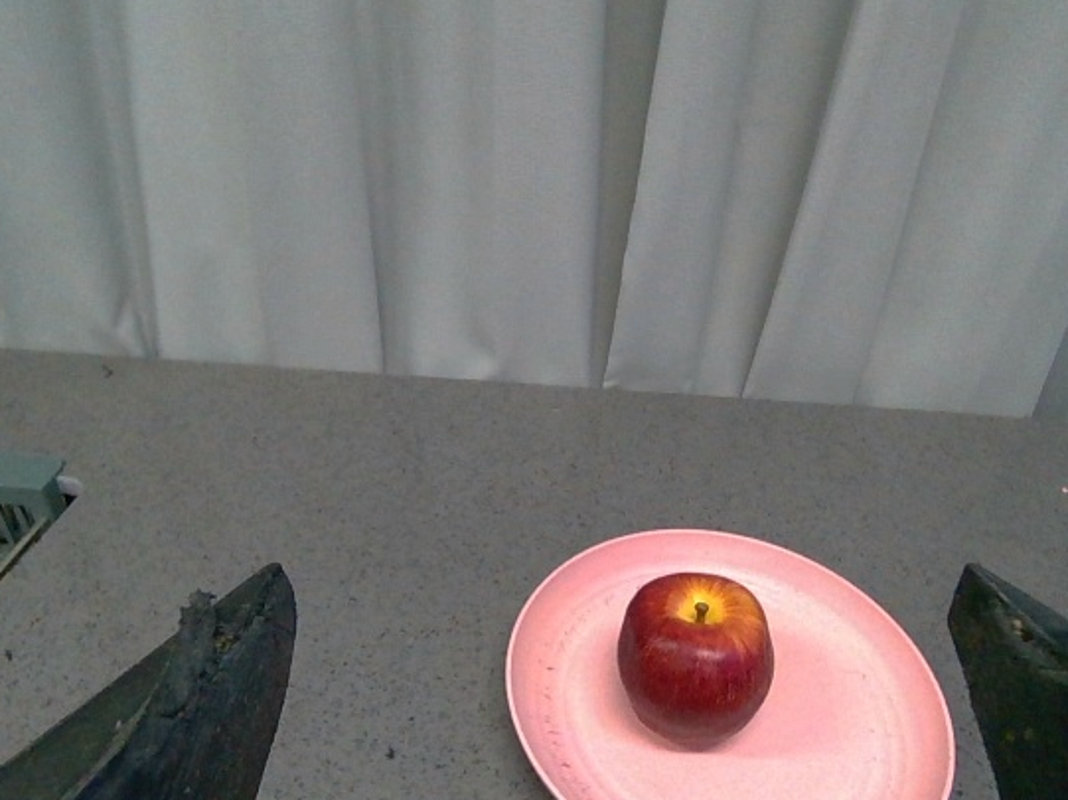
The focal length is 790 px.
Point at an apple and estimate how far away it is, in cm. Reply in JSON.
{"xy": [693, 640], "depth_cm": 36.3}
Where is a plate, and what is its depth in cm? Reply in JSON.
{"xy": [826, 795], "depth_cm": 37.7}
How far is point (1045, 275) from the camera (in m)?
0.638
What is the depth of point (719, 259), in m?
0.647
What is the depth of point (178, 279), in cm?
68.3
